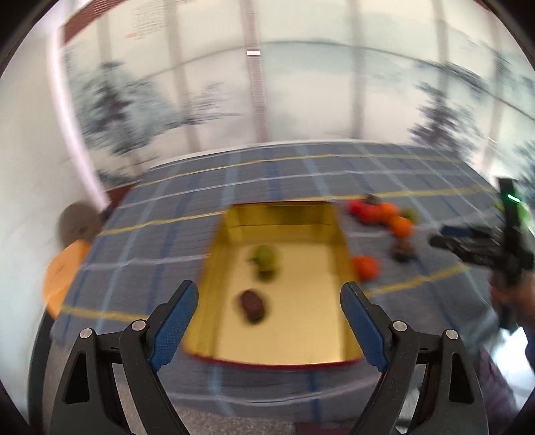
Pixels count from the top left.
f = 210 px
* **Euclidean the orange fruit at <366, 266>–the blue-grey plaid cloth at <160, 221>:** 39.6cm.
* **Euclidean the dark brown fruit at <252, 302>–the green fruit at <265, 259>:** 6.2cm.
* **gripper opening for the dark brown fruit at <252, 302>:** 2.8cm.
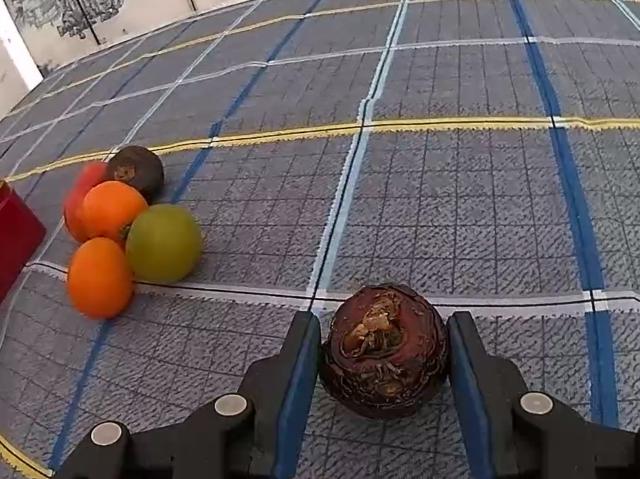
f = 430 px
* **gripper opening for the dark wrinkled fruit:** 3.5cm.
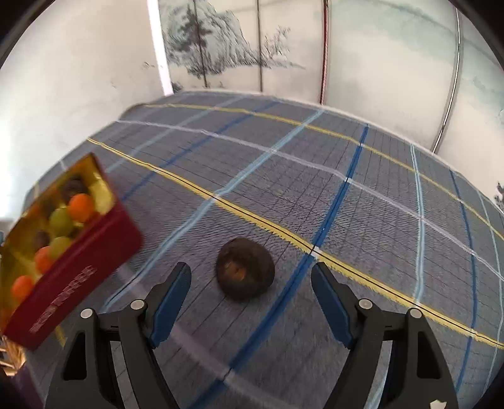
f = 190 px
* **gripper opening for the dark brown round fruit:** 3.7cm.
